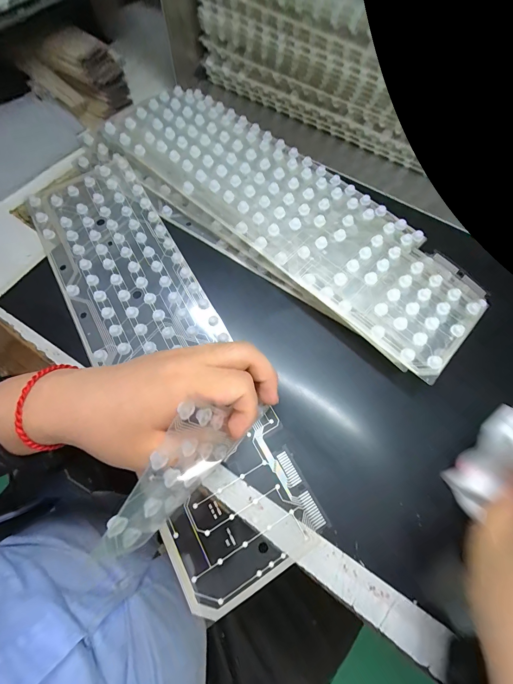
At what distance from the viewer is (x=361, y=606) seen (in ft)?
0.676

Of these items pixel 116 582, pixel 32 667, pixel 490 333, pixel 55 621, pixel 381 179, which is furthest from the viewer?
pixel 381 179

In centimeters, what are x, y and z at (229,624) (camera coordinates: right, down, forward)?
(-3.0, 31.5, 35.1)

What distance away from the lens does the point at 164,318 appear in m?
0.279

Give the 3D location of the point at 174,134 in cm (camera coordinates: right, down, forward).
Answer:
(-8.7, -22.0, 33.3)

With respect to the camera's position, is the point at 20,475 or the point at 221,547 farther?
the point at 20,475

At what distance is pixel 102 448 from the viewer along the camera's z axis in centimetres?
18.9

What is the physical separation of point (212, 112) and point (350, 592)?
474 mm

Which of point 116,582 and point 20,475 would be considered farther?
point 20,475

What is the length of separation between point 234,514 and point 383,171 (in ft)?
1.348

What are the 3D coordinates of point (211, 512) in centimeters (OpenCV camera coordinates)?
(-3.2, 12.0, 22.1)

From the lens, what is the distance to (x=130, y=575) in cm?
28.5

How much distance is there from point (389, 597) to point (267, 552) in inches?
3.37

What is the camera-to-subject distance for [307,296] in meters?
0.292

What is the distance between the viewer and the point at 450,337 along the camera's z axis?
0.256 meters

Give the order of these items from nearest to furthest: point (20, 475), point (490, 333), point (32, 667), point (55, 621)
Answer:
1. point (32, 667)
2. point (55, 621)
3. point (490, 333)
4. point (20, 475)

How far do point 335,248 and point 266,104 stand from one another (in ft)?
0.862

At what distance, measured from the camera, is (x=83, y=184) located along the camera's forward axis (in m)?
0.333

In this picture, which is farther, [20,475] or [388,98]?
[20,475]

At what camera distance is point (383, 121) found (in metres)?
0.347

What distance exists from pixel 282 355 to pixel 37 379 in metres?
0.186

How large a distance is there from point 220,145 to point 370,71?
0.167 meters

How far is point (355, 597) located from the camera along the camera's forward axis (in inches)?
8.17
